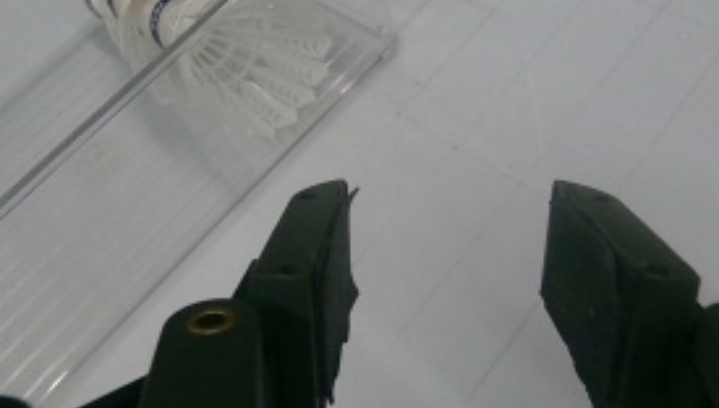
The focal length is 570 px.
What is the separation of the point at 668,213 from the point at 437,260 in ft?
0.266

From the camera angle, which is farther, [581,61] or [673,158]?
[581,61]

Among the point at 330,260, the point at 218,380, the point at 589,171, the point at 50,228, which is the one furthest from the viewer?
the point at 50,228

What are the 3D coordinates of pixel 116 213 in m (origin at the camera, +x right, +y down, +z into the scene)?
(-0.101, 0.004, 0.246)

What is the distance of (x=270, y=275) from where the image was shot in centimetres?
7.6

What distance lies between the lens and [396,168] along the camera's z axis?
0.223 m

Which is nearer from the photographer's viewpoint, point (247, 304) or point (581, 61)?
point (247, 304)

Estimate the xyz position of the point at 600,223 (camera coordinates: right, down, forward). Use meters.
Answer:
(0.037, 0.003, 0.085)

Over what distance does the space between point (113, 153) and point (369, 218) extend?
0.413 ft

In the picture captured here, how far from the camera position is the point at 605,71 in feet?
0.726

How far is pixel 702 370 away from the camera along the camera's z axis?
6.4cm

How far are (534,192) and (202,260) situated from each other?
0.423 ft

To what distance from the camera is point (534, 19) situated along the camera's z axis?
9.58 inches

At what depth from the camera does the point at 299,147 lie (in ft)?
0.788

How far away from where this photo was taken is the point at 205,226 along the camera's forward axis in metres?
0.232

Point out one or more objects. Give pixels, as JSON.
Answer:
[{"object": "shuttlecocks", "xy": [215, 45]}]

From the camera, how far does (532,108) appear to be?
0.222m
